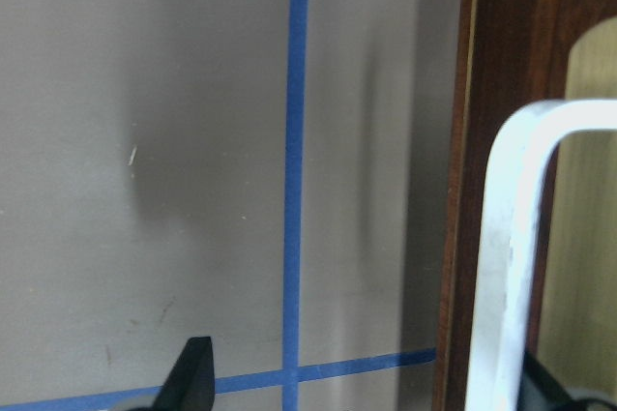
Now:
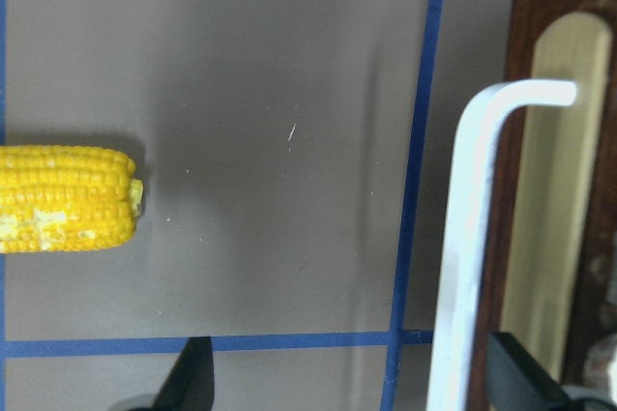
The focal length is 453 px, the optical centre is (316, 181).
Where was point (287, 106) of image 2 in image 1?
[123, 124]
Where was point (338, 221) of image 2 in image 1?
[206, 253]
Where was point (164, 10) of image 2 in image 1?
out of view
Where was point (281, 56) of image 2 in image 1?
[107, 63]
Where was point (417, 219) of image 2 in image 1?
[303, 241]
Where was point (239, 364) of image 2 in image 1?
out of view
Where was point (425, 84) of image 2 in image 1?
[296, 87]
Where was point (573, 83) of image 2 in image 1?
moved
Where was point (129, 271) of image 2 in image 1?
out of view
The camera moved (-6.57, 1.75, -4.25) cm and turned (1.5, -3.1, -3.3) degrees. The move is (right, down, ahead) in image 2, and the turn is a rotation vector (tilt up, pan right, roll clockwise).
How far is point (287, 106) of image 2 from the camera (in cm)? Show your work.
Match in image 1: (123, 124)
Lens distortion: small
Without the rotation = (123, 124) rotated by (-1.5, 3.1, 3.3) degrees = (155, 127)
Shift in x = 155 − 287 = -132 px
Pixels from centre = 155 − 316 = -161 px
Depth = (focal length × move right − pixels from centre × move ahead) ÷ shift = (453 × (-6.57) − (-161) × (-4.25)) ÷ (-132) = (-2976.21 − 684.25) ÷ (-132) = -3660.46 ÷ (-132) = 27.7 cm
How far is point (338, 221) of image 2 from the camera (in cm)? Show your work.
Match in image 1: (206, 253)
Lens distortion: small
Without the rotation = (206, 253) rotated by (-1.5, 3.1, 3.3) degrees = (227, 259)
Shift in x = 227 − 338 = -111 px
Pixels from centre = 227 − 316 = -89 px
Depth = (focal length × move right − pixels from centre × move ahead) ÷ shift = (453 × (-6.57) − (-89) × (-4.25)) ÷ (-111) = (-2976.21 − 378.25) ÷ (-111) = -3354.46 ÷ (-111) = 30.2 cm
